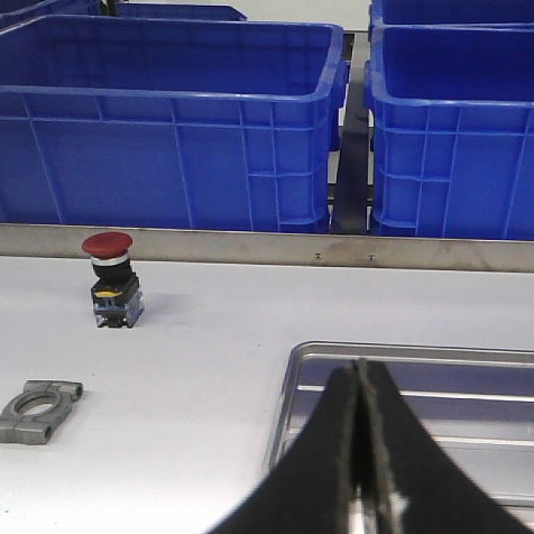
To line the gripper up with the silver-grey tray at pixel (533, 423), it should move 12 centimeters right and 17 centimeters down.
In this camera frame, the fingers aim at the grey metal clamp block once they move down.
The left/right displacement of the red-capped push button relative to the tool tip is 20 centimeters left.
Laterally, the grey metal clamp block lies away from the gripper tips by 21 centimeters left.
